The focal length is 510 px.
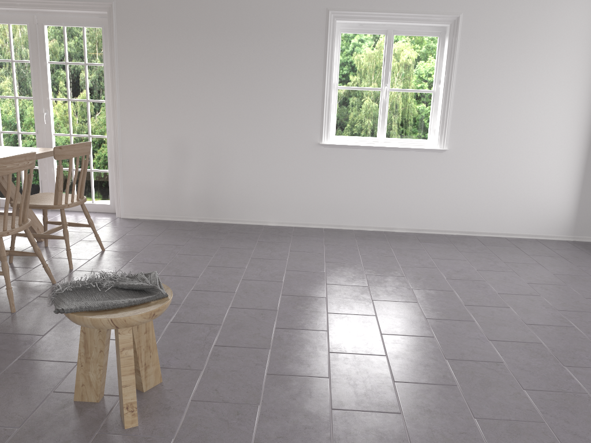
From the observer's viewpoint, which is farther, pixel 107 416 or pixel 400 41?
pixel 400 41

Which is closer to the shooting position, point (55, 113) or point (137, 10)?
point (137, 10)

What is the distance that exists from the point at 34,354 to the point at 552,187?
15.3 feet

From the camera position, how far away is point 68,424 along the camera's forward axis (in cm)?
202

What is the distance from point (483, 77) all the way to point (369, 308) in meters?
2.79

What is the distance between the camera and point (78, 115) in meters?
5.28

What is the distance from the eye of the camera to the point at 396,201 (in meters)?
5.14

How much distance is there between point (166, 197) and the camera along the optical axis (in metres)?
5.23

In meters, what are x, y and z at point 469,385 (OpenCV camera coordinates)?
(0.83, 0.78, 2.43)

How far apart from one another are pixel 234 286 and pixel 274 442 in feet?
5.46

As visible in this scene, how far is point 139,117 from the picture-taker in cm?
505

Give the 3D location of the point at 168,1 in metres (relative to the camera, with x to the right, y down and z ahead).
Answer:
(-1.19, -2.06, 4.78)

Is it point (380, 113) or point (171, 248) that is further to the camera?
point (380, 113)

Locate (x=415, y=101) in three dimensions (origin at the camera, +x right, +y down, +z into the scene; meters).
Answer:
(1.19, -1.19, 5.10)

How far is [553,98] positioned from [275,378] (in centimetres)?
399

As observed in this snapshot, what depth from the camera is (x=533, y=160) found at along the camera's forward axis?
4.98 meters

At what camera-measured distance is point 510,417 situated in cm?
219

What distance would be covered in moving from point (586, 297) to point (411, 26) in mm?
2897

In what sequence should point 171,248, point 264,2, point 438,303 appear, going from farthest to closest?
point 264,2 > point 171,248 > point 438,303

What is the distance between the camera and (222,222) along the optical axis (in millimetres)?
5256

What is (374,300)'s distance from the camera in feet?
11.2

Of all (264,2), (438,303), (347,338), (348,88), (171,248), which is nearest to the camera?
(347,338)

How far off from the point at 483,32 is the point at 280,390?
154 inches
